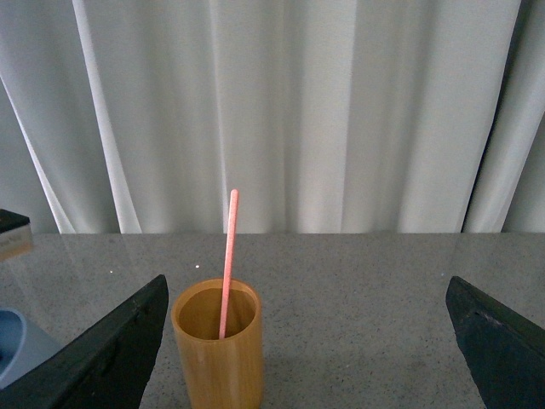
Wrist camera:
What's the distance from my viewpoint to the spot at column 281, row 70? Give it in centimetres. 51.5
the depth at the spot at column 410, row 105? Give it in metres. 0.537
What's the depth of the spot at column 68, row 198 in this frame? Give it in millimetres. 612
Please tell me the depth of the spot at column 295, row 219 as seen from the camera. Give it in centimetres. 65.4
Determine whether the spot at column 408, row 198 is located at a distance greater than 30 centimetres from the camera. Yes
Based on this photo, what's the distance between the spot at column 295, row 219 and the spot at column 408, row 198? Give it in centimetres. 21.0
